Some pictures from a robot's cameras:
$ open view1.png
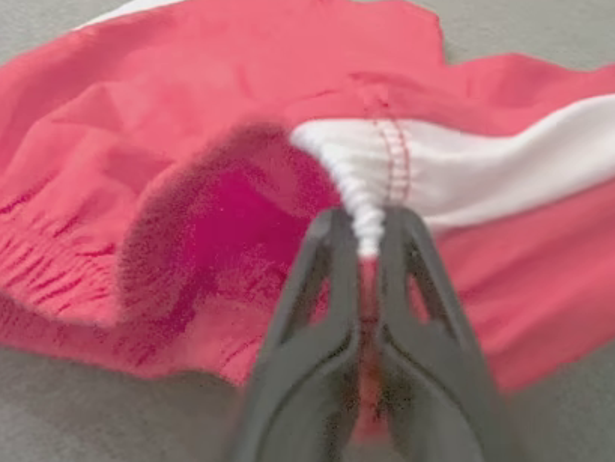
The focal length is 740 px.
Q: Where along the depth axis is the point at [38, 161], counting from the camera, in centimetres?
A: Maybe 20.6 centimeters.
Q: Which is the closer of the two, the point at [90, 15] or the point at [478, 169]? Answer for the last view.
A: The closer one is the point at [478, 169].
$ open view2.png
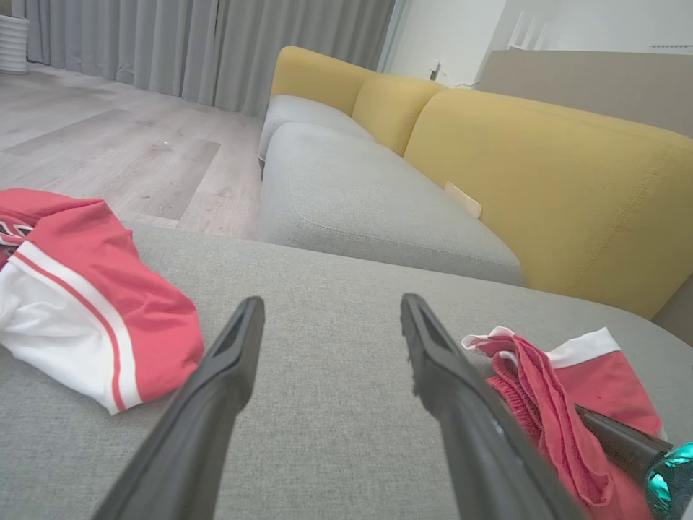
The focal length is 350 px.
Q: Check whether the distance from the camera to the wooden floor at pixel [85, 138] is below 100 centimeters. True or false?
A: false
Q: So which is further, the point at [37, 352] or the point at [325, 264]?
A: The point at [325, 264] sits farther back.
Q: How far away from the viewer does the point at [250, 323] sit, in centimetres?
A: The point at [250, 323] sits about 9.1 centimeters away.
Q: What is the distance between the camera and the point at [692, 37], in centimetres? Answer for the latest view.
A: Somewhere near 116.1 centimeters.
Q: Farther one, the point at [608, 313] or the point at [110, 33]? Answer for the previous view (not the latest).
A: It's the point at [110, 33].
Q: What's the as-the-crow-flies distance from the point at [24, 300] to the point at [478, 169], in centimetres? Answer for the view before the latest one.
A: I get 11.6 centimeters.
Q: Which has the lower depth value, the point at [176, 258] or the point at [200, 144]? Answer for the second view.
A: That's the point at [176, 258].
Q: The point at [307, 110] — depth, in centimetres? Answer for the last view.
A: 202.7 centimeters from the camera.
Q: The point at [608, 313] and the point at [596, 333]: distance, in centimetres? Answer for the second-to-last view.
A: Roughly 0.4 centimeters.
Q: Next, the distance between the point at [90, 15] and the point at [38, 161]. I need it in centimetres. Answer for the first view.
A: Roughly 19.2 centimeters in a straight line.
